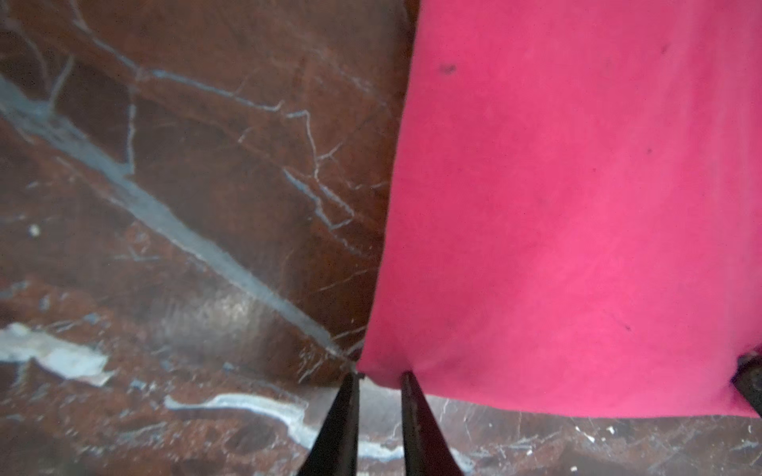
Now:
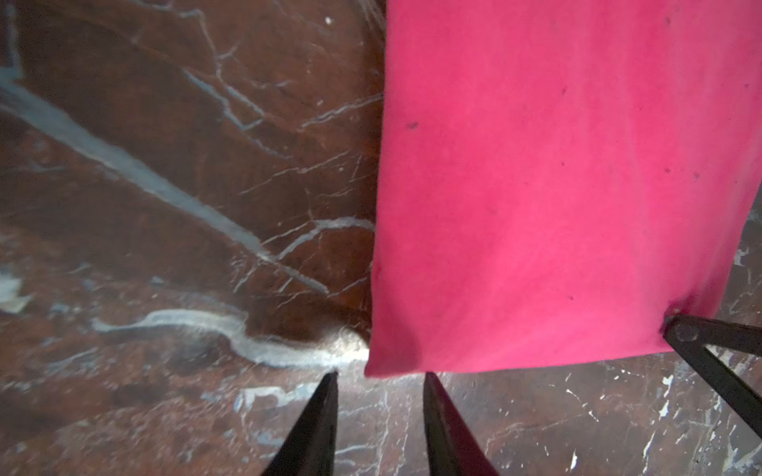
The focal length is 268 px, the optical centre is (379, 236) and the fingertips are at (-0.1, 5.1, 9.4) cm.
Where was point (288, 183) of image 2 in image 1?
[367, 281]
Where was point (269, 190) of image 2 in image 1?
[348, 288]
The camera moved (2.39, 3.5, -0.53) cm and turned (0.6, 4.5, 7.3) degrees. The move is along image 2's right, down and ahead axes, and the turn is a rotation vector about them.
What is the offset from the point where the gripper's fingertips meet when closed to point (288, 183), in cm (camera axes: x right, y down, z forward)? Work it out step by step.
Match in image 1: (367, 281)
Lens distortion: small
Without the rotation = (367, 281) rotated by (-0.6, -4.5, -7.3) degrees = (352, 287)
Shift in y = 287 − 183 = 104 px
Pixels from centre = 287 − 236 = 51 px
Depth = (focal length × move down − pixels from centre × move ahead) ÷ shift = (268 × 3.5 − 51 × (-0.53)) ÷ 104 = (938 − (-27.03)) ÷ 104 = 965.03 ÷ 104 = 9.3 cm
Right of the camera = (x − centre x) × depth ÷ focal length = (288 − 379) × 9.3 ÷ 268 = -3.2 cm
Down from the camera = (y − centre y) × depth ÷ focal length = (183 − 236) × 9.3 ÷ 268 = -1.8 cm
Offset = (right, down, depth) − fingertips = (-3.2, -1.8, 9.3) − (-0.1, 5.1, 9.4) = (-3.1, -6.9, -0.1) cm
Between the fingers? no
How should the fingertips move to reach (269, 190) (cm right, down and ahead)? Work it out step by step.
Match in image 1: (348, 288)
Lens distortion: small
Without the rotation = (348, 288) rotated by (-0.6, -4.5, -7.3) degrees = (334, 296)
Shift in y = 296 − 190 = 106 px
Pixels from centre = 296 − 236 = 60 px
Depth = (focal length × move down − pixels from centre × move ahead) ÷ shift = (268 × 3.5 − 60 × (-0.53)) ÷ 106 = (938 − (-31.8)) ÷ 106 = 969.8 ÷ 106 = 9.1 cm
Right of the camera = (x − centre x) × depth ÷ focal length = (269 − 379) × 9.1 ÷ 268 = -3.7 cm
Down from the camera = (y − centre y) × depth ÷ focal length = (190 − 236) × 9.1 ÷ 268 = -1.6 cm
Offset = (right, down, depth) − fingertips = (-3.7, -1.6, 9.1) − (-0.1, 5.1, 9.4) = (-3.6, -6.7, -0.3) cm
Between the fingers? no
